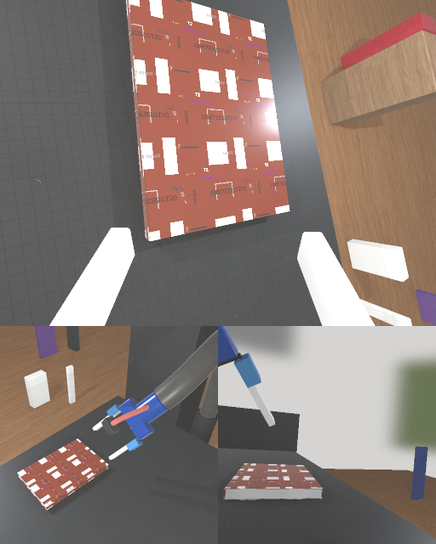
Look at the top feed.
dist the book located at (203, 118) to pixel (78, 73) - 5 inches
depth of pixel (235, 85) - 10 inches
farther item, pixel (78, 73) vs pixel (420, 33) - pixel (420, 33)
the book located at (203, 118) depth value - 9 inches
